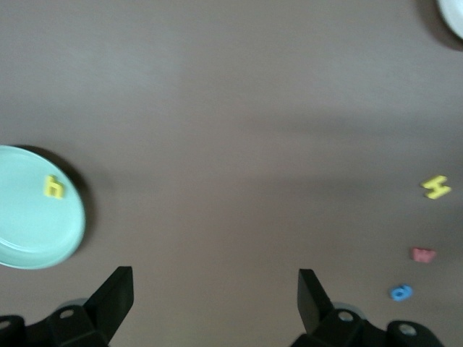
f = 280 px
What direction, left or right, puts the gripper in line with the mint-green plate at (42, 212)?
Left.
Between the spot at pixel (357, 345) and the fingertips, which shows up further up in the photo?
The fingertips.
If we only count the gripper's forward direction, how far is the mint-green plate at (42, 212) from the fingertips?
27.5 centimetres.
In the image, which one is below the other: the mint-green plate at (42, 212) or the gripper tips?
The gripper tips.
